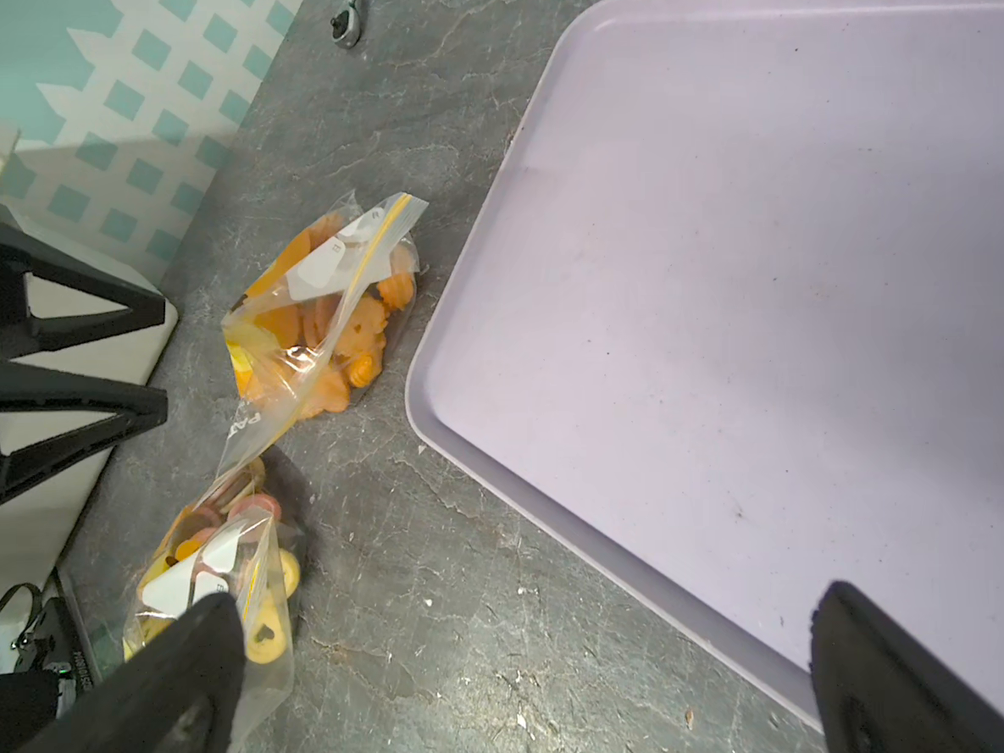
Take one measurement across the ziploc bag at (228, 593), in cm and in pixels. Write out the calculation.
Actual size ≈ 10.6 cm
Edge pixels: (167, 534), (293, 655)
Apparent size = √((293 − 167)² + (655 − 534)²) = 175 px
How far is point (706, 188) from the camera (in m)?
0.282
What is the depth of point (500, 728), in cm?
25.6
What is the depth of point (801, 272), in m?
0.244
